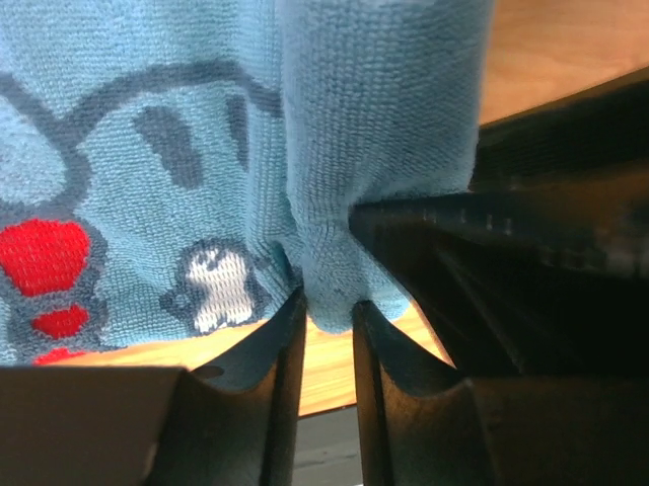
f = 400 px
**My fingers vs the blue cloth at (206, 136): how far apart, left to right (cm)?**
Just about 3.1 centimetres to the left.

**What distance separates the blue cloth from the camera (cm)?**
Maybe 10.1 centimetres.

